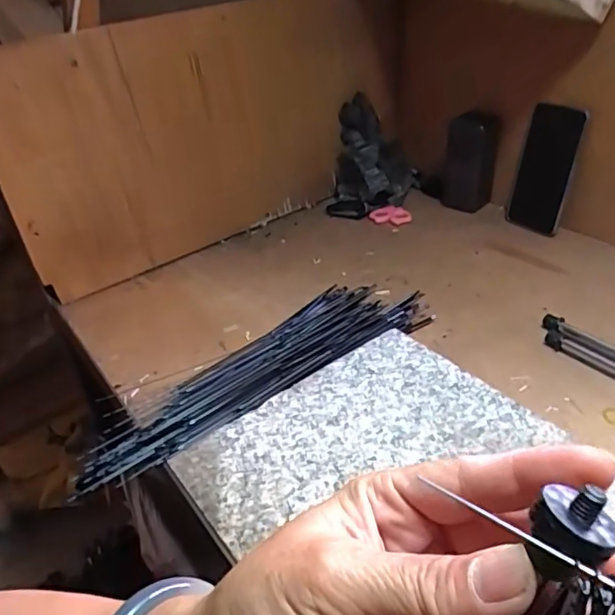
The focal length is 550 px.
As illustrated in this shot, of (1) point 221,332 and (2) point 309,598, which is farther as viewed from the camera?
(1) point 221,332

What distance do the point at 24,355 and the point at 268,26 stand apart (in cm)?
80.0

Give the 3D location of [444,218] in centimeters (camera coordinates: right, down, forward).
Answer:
(20.8, -13.5, 83.6)

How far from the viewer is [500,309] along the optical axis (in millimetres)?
623

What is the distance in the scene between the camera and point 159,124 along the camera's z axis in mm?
693

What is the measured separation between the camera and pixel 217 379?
526 mm

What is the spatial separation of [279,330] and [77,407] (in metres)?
0.875

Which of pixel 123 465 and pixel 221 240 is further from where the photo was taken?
pixel 221 240

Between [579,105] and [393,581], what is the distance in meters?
0.669

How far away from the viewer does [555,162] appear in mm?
708

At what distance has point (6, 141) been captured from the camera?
22.41 inches

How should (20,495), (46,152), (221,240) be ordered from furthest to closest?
(20,495)
(221,240)
(46,152)

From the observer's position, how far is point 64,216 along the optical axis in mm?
656

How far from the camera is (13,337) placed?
1119 mm

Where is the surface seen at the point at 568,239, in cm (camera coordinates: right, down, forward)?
(34.2, -8.9, 72.2)

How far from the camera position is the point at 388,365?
0.522 m

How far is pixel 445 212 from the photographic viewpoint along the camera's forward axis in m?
0.857

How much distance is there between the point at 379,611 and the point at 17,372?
1148mm

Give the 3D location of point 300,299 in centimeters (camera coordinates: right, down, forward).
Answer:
(-0.9, -1.0, 66.6)

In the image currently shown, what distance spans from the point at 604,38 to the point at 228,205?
52.2cm

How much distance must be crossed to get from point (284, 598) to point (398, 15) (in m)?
0.846

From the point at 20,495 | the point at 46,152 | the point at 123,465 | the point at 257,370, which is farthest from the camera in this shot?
the point at 20,495

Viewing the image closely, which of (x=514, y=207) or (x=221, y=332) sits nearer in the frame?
(x=221, y=332)
